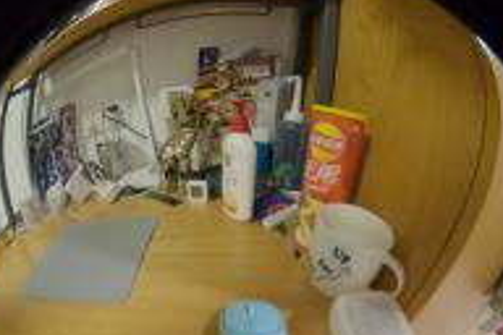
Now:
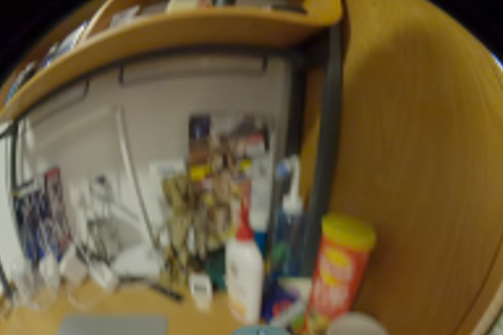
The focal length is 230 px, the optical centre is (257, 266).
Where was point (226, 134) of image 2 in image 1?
[233, 61]
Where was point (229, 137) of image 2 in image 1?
[235, 64]
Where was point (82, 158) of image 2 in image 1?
[97, 92]
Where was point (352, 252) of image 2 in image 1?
[340, 125]
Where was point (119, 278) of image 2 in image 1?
[120, 190]
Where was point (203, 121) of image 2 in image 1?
[211, 51]
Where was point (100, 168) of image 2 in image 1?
[114, 100]
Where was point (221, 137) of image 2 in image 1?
[228, 63]
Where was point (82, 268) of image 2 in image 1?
[86, 185]
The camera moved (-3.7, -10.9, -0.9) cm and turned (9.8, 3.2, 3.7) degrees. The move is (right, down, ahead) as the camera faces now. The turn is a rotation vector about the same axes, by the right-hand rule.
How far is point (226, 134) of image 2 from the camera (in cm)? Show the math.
In image 1: (233, 61)
Lens distortion: too large to triangulate
Depth ≈ 43.2 cm
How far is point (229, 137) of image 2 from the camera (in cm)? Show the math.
In image 1: (235, 64)
Lens distortion: too large to triangulate
Depth ≈ 43.6 cm
